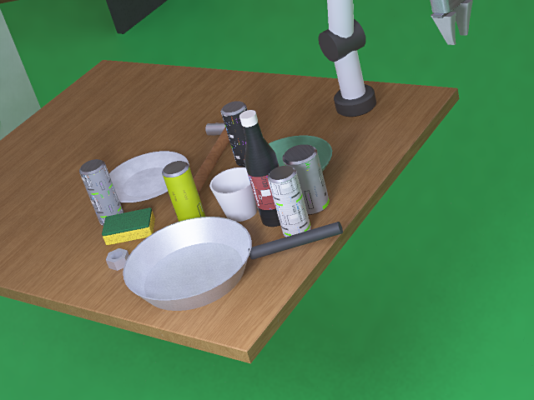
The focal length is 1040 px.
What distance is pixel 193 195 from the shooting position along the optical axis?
1.97 metres

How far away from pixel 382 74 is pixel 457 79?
0.981 ft

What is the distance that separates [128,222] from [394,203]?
4.221ft

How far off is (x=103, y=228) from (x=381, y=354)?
902 millimetres

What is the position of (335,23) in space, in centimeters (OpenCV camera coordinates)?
(13.9, -36.0, 211.2)

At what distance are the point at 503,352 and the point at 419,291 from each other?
333 millimetres

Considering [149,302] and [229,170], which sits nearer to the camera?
[149,302]

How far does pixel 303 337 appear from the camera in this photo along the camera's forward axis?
273.6 cm

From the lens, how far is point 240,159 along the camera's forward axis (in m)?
2.15

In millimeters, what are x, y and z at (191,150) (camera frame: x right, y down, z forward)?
(-166, -109, 2272)

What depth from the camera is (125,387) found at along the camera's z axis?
2.74 metres

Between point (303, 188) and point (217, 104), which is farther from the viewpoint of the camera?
point (217, 104)

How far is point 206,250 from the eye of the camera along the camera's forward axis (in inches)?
76.28

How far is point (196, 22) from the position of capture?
4.65m

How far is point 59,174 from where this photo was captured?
2323 mm

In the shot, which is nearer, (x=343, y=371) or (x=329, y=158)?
(x=329, y=158)

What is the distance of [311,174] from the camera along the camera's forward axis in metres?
1.91
